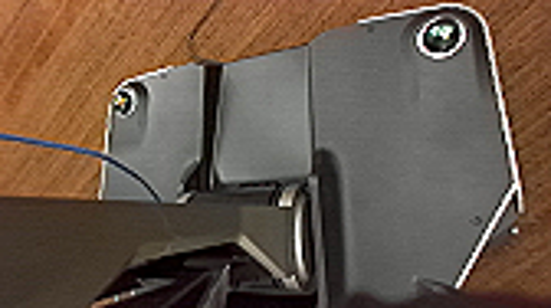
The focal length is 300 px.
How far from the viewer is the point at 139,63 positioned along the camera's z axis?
893 millimetres

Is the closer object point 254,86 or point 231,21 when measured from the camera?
point 254,86

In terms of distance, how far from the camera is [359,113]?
411 millimetres

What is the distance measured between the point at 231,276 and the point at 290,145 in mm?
221

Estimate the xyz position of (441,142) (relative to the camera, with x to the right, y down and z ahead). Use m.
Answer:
(0.213, -0.015, 0.380)

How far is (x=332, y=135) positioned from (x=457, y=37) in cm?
19.7

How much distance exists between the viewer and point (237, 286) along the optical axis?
13.77 inches

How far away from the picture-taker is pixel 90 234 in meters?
0.14

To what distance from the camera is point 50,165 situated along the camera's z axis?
3.000 ft

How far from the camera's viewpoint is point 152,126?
1.778 ft

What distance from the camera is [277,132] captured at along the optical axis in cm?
47.8

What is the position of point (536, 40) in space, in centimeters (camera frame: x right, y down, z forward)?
(46.0, -20.0, 52.2)

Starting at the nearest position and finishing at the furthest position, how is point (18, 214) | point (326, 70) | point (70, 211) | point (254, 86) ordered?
point (18, 214), point (70, 211), point (326, 70), point (254, 86)

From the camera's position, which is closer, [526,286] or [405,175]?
[405,175]

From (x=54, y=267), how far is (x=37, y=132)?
1.16m

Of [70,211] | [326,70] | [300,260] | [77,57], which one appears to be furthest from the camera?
[77,57]

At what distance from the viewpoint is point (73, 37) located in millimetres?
953

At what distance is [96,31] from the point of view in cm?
92.8

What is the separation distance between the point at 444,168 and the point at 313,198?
169 mm

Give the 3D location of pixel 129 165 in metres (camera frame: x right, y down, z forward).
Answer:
(-0.267, 0.021, 0.545)

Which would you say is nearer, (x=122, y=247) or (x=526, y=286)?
(x=122, y=247)

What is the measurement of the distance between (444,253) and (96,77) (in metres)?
1.01

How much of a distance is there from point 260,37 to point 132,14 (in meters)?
0.42
